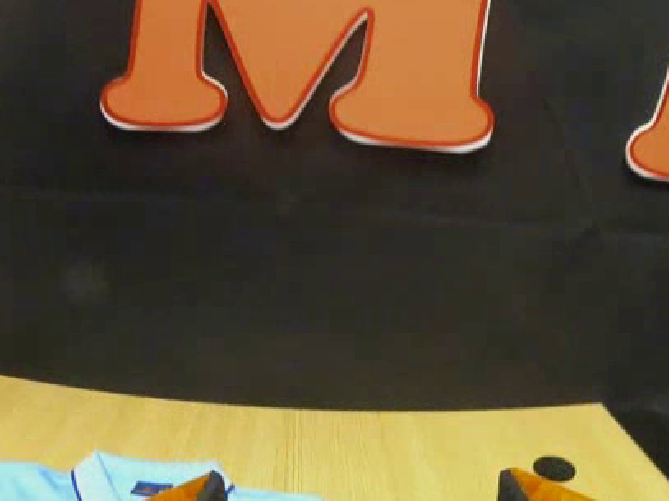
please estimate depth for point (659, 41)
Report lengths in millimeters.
412 millimeters
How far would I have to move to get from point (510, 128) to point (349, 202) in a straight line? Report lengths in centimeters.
16.7 centimeters
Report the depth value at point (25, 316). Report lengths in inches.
21.6 inches
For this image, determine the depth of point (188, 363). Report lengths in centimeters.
58.3 centimeters
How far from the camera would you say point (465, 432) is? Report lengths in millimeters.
568 millimeters
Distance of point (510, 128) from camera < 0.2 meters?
nope
